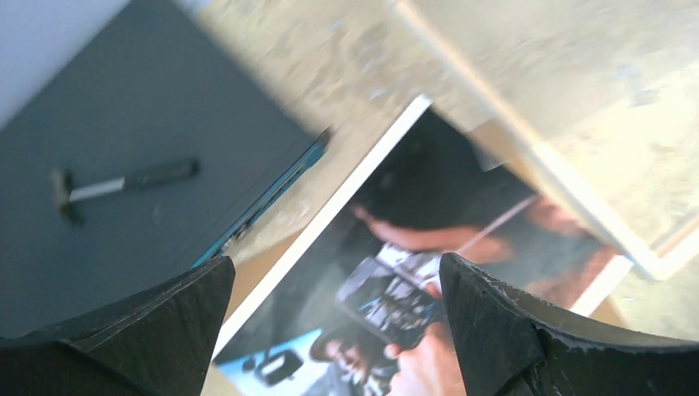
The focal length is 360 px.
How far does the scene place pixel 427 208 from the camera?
1.336 feet

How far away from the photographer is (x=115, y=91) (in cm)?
40.8

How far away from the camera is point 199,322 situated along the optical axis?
0.113m

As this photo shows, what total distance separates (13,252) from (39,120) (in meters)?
0.155

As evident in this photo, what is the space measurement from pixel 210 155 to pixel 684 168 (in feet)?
1.737

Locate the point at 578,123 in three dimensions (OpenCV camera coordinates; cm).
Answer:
(25.8, -9.0, 40.5)

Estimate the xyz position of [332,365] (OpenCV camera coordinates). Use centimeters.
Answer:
(-2.5, 18.7, 40.3)

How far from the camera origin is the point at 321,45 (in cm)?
43.8

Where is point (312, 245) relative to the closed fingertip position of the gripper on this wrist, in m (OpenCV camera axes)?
(-0.041, 0.026, 0.267)

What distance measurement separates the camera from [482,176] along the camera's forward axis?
0.404 metres

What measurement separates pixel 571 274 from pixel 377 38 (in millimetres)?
353

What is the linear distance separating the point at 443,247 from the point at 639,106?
277 millimetres

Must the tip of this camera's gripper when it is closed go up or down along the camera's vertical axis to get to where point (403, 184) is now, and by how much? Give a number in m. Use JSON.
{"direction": "up", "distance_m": 0.045}

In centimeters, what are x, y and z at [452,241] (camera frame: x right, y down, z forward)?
(11.1, 4.5, 40.2)

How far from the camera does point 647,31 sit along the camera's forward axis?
40.7cm

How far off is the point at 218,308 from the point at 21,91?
46.7 centimetres

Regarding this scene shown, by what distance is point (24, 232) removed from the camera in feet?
1.323

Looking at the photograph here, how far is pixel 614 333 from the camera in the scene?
68 millimetres

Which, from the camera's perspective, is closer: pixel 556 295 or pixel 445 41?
pixel 556 295

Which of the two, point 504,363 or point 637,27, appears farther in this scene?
point 637,27

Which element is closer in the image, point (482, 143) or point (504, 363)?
point (504, 363)

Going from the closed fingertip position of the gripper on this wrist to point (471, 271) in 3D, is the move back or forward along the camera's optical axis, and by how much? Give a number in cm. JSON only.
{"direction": "back", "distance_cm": 3.1}

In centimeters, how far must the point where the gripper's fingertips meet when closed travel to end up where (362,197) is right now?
26.8

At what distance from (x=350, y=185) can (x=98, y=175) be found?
0.949ft

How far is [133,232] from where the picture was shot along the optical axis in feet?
1.289
